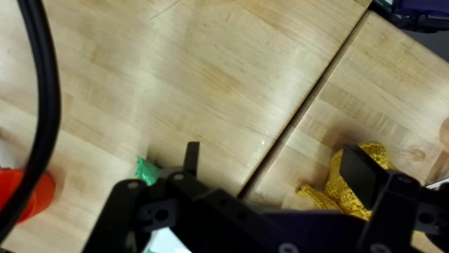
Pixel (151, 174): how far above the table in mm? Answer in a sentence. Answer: It's 38 millimetres up.
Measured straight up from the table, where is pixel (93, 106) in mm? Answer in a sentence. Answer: Its height is 0 millimetres.
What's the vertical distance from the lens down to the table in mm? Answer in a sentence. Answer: The camera is at 344 millimetres.
